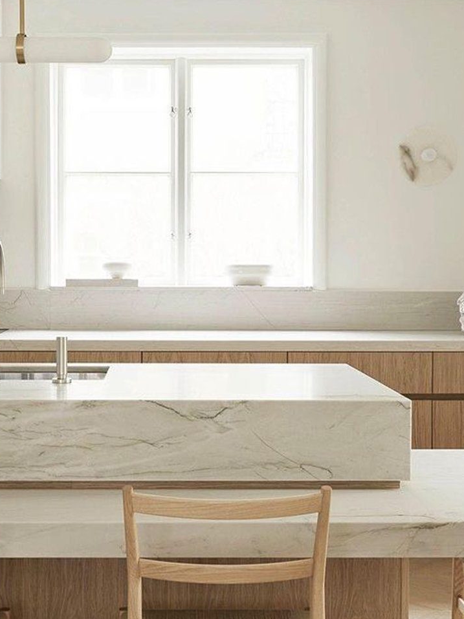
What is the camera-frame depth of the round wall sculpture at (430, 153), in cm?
506.2
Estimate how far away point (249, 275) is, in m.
5.039
